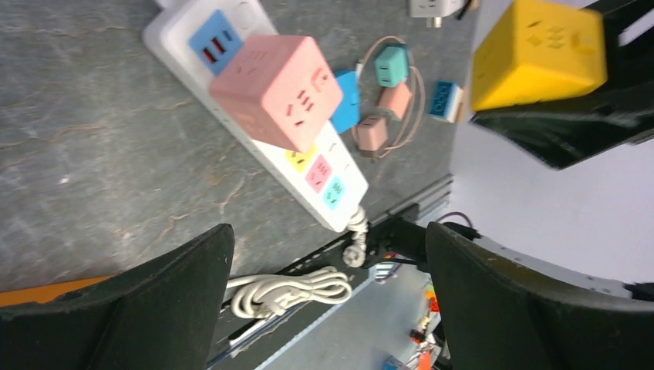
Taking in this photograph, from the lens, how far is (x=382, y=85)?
46.3cm

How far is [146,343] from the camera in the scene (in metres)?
0.078

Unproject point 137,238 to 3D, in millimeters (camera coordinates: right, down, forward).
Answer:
(-149, 40, 254)

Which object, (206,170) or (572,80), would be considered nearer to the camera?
(572,80)

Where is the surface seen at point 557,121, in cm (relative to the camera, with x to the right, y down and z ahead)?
(15.4, -4.4, 22.7)

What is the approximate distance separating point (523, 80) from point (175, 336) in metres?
0.230

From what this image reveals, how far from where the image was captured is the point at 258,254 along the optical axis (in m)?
0.364

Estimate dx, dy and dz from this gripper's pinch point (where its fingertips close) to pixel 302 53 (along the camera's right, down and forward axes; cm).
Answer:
(-1.7, -10.3, 6.4)

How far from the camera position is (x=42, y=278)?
21.2 centimetres

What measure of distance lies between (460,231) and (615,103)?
0.357m

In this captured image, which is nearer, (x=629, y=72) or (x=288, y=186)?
(x=629, y=72)

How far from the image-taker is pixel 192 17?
0.210 m

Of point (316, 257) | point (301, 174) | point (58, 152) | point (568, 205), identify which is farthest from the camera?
point (568, 205)

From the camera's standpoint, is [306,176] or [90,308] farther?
[306,176]

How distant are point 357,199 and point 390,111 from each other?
132mm

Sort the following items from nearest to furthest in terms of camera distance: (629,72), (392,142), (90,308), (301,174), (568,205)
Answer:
(90,308) < (629,72) < (301,174) < (392,142) < (568,205)

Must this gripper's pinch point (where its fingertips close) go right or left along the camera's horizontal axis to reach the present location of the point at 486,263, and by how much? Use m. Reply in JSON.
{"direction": "right", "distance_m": 0.046}

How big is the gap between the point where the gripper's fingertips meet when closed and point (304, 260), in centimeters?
30.1

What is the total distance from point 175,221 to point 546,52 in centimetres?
29.4

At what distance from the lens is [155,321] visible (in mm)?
82

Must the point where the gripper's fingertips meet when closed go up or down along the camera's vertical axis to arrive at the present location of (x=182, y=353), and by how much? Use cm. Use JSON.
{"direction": "down", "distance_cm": 3.0}

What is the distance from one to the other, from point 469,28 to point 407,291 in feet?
1.962

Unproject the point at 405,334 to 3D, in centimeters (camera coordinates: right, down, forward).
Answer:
(19.8, 40.2, 90.1)

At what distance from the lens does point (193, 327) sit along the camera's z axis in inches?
4.08

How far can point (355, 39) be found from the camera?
39.1cm

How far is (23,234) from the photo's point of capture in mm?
198

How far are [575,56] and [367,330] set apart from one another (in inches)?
23.79
